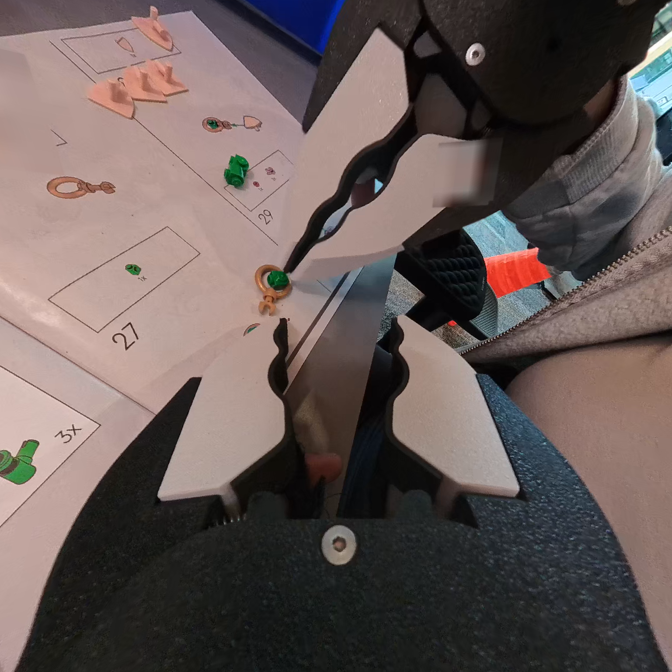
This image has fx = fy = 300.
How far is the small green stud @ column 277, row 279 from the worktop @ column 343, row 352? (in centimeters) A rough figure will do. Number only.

5

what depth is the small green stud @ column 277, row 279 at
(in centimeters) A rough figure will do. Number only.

15

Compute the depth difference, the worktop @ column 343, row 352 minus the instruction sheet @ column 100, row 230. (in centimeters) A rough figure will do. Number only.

5

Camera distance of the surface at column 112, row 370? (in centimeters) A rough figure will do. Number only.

11

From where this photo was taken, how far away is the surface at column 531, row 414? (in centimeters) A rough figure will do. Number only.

17

